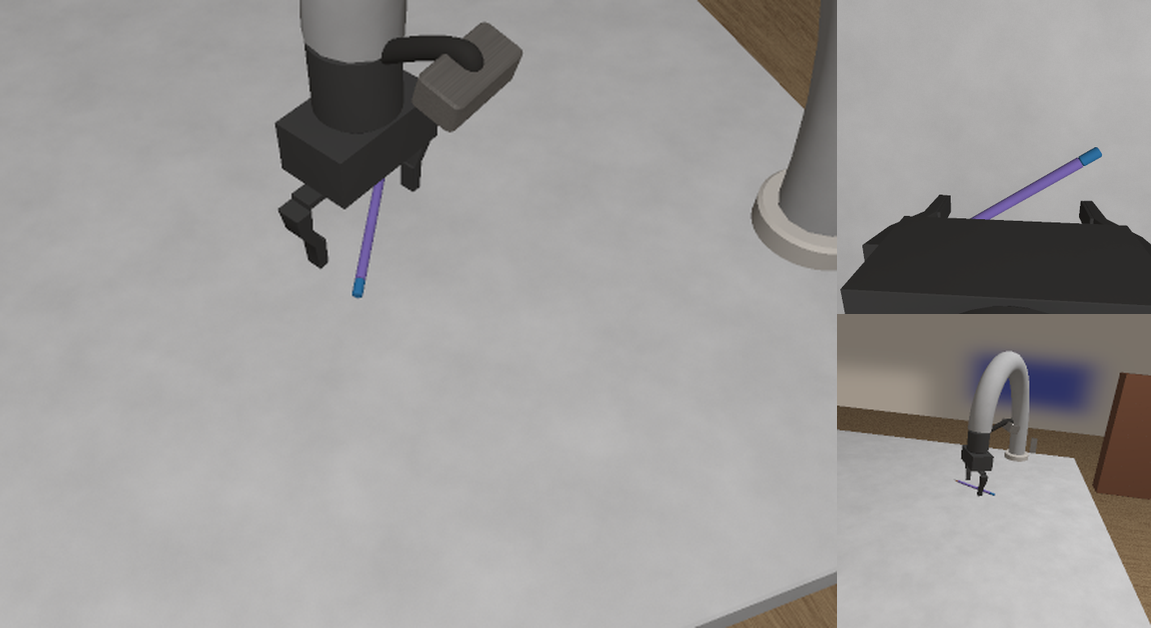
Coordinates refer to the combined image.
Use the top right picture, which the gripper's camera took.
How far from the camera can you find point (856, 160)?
0.623 feet

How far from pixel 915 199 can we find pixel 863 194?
1.57 inches

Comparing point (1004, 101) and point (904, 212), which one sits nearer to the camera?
point (1004, 101)

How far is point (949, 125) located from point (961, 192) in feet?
0.163

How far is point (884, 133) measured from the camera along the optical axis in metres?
0.181

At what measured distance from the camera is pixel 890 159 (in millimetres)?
187

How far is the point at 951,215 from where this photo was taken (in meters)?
0.195

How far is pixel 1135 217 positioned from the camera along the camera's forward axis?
17.9 cm

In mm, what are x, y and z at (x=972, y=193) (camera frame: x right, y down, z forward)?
(-16, 26, 188)

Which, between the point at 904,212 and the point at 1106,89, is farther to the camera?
the point at 904,212

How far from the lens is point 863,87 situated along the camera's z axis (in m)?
0.173

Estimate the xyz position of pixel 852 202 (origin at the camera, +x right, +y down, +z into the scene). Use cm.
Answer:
(-10.7, 3.4, 20.1)

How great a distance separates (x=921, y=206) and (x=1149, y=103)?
0.564 ft

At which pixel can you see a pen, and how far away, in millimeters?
(1040,184), 172 millimeters

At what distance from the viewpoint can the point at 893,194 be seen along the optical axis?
19.5 cm

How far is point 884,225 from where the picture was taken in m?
0.204

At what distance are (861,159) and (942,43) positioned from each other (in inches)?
3.94
